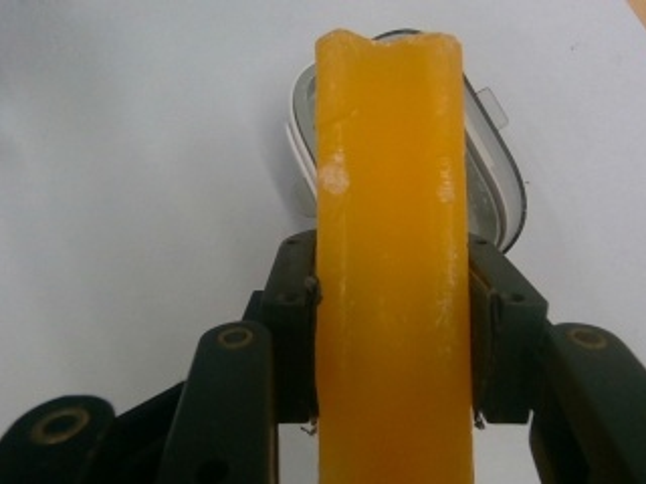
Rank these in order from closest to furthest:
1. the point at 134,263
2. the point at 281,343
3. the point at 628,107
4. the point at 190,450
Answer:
1. the point at 190,450
2. the point at 281,343
3. the point at 134,263
4. the point at 628,107

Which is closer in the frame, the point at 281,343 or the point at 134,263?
the point at 281,343

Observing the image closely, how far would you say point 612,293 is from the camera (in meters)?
0.234

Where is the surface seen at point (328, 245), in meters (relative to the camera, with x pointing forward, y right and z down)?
(0.086, 0.001, 0.001)

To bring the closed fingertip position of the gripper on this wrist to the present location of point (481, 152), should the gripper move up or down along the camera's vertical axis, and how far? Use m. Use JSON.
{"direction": "up", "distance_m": 0.046}

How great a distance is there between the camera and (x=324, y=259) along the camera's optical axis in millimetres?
86

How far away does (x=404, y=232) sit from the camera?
0.274 feet

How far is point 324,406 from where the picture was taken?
0.083m

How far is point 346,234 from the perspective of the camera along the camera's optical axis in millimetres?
85

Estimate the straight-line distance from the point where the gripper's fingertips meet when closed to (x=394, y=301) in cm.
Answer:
2.9

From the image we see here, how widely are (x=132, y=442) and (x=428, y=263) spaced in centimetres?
5.7

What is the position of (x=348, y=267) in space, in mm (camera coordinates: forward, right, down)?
(84, 5, 5)

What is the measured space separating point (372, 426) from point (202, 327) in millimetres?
164

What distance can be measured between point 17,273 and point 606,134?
34.2 cm

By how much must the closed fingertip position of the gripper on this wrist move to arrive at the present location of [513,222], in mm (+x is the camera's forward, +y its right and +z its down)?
(69, 66, -17)

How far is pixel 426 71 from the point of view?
85mm

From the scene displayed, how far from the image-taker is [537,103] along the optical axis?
260 millimetres

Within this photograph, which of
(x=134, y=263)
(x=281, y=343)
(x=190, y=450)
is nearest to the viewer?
(x=190, y=450)

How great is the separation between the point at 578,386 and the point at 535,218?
0.207 meters

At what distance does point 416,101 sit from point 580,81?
23.9 centimetres

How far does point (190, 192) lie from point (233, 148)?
0.113ft

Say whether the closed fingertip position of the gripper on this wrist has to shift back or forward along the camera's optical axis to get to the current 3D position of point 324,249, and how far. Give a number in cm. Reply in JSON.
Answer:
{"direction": "back", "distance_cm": 2.5}

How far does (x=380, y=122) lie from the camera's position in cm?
8.5

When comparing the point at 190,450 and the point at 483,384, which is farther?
the point at 483,384

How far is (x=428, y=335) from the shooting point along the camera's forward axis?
8.2cm

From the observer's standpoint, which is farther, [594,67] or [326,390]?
[594,67]

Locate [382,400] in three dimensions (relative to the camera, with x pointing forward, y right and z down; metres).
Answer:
(0.082, 0.011, 0.030)
